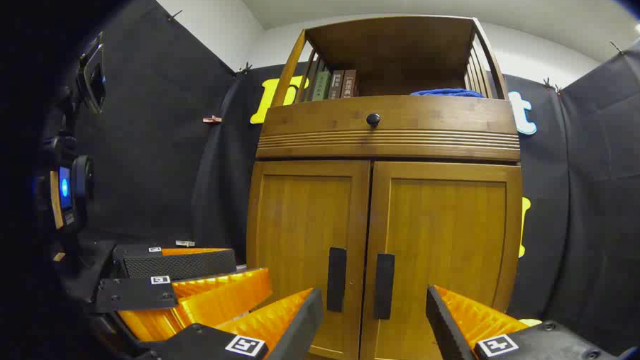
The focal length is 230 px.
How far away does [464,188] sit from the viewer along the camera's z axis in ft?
1.07

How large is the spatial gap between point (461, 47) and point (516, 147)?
564 millimetres

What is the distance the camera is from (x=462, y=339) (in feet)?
0.20

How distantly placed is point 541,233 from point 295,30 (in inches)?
104.97

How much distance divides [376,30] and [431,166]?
0.63 meters

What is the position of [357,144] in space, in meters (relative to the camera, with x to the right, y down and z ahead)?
(0.070, -0.079, 0.429)

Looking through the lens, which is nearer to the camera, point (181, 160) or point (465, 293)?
point (465, 293)

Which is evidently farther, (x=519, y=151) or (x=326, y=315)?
(x=326, y=315)

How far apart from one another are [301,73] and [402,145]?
0.97m

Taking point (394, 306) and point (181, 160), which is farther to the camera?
point (181, 160)

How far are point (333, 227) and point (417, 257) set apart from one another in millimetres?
165

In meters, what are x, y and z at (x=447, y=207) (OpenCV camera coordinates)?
(0.212, 0.054, 0.335)

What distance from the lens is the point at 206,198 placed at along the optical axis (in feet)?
3.36

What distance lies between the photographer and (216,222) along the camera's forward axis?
103.8 cm

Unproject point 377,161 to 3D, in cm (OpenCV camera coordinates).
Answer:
(10.4, -3.8, 40.5)

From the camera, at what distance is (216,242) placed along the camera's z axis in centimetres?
101.5

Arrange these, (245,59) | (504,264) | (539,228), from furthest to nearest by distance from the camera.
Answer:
1. (245,59)
2. (539,228)
3. (504,264)

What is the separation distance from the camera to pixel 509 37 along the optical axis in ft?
3.50

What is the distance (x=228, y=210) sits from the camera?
3.515 feet

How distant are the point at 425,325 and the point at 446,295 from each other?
0.31 m

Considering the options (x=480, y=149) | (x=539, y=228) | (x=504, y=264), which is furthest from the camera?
(x=539, y=228)

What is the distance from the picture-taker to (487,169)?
313 millimetres

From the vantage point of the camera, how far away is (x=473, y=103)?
352 millimetres
